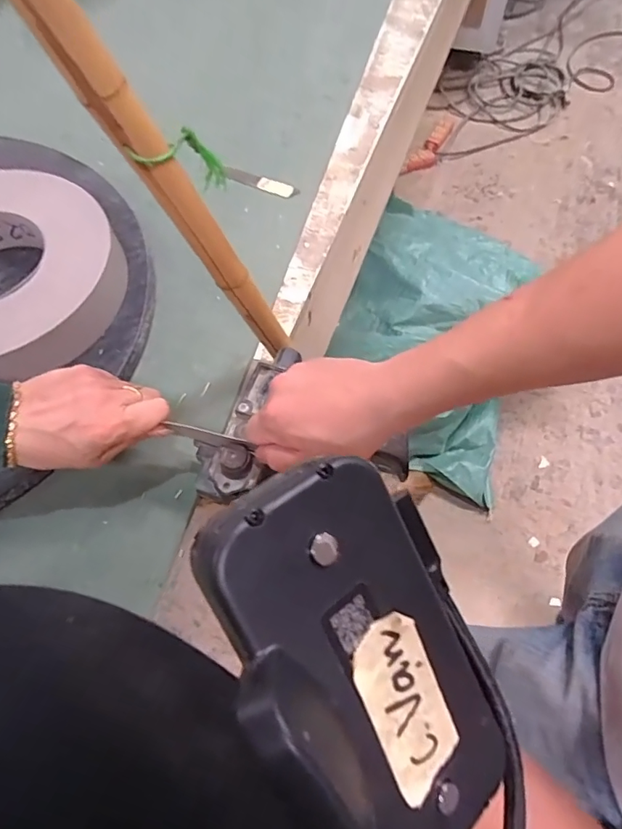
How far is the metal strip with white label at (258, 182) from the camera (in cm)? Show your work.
Opposite edges: (225, 171), (296, 195)
True size: about 9.0 cm
Apparent size = sqrt((296 - 225)^2 + (195 - 171)^2) = 75 px
Focal length: about 490 px
Distance = focal length * true size / apparent size = 490 * 9.0 / 75 = 58.8 cm
